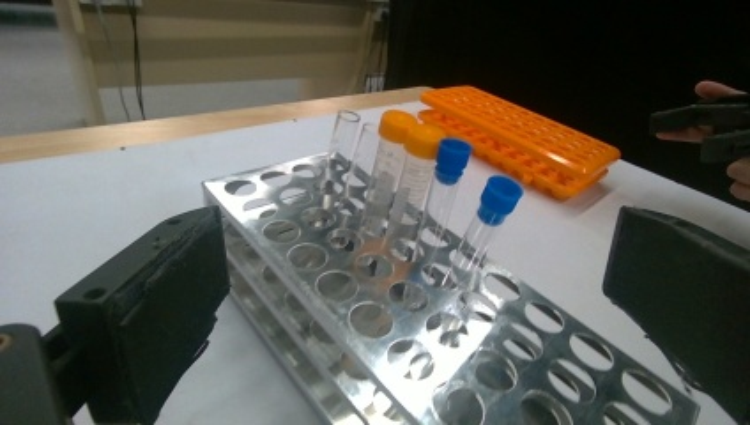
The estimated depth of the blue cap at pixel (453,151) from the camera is 18.4cm.
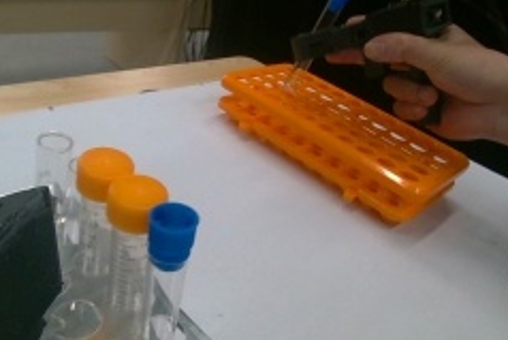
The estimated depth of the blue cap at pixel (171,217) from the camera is 15.6cm.
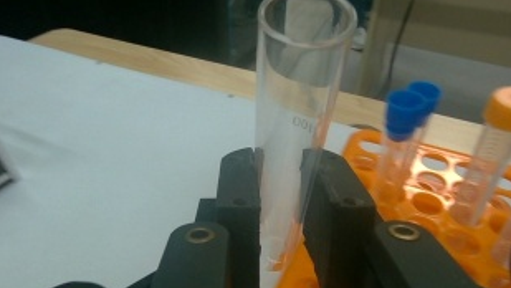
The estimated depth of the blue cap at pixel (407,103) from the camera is 16.3cm.
